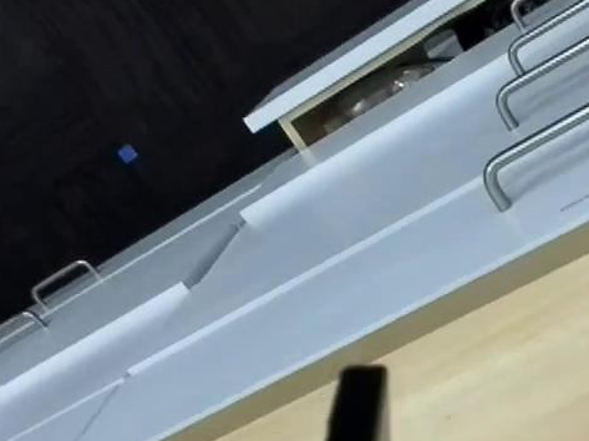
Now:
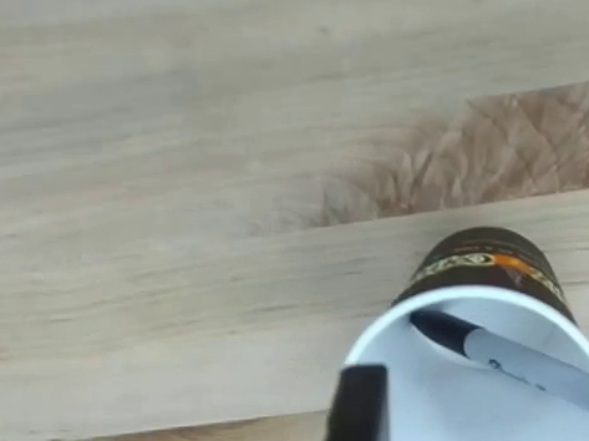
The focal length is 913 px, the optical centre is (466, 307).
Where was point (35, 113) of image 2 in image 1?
out of view
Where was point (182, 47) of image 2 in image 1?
out of view
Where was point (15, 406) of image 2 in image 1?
out of view
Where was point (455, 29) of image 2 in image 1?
out of view
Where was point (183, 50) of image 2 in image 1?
out of view
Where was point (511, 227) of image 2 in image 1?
out of view
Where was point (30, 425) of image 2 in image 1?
out of view
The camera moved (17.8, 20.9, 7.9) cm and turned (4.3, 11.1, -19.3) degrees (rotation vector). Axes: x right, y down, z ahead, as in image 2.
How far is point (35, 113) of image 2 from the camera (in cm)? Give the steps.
In image 1: out of view, so can't triangulate
Depth ≈ 36.9 cm
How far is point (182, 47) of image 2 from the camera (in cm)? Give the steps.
In image 1: out of view, so can't triangulate
Depth ≈ 35.6 cm
